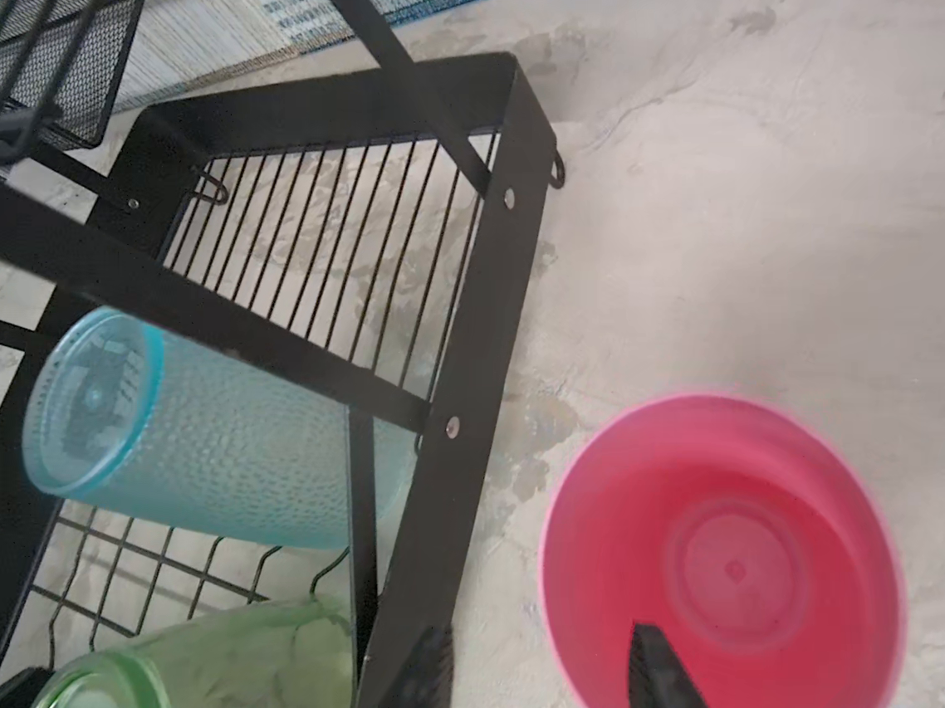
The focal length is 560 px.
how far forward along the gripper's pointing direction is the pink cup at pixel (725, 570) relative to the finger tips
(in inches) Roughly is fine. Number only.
4
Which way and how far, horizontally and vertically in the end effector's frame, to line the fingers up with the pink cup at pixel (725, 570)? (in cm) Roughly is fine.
right 7, down 8
